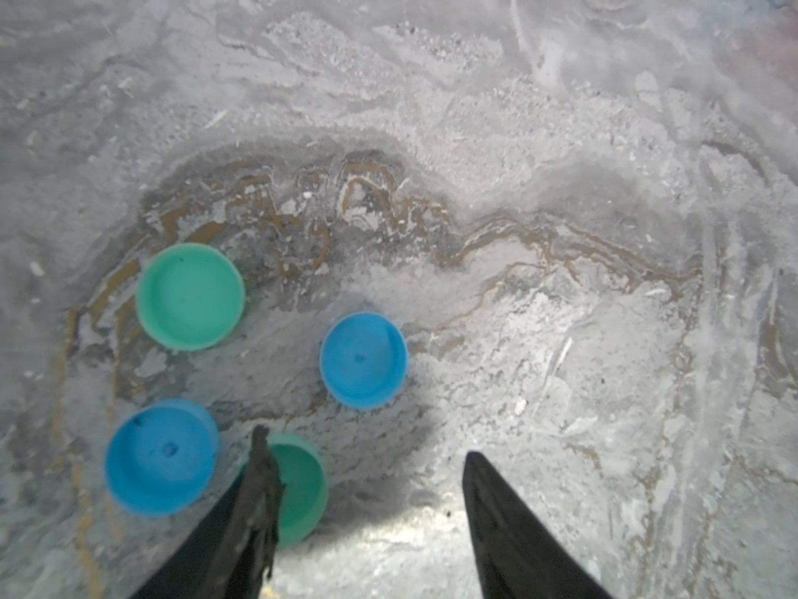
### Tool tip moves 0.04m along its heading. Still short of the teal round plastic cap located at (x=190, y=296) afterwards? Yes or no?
no

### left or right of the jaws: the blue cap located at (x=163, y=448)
left

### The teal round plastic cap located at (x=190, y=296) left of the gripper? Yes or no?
yes

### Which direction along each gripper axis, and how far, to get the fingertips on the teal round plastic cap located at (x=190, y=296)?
left: 0.050m, up: 0.042m, forward: 0.020m

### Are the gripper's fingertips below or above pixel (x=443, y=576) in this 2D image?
above

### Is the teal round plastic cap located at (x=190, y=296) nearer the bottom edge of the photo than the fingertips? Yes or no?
no

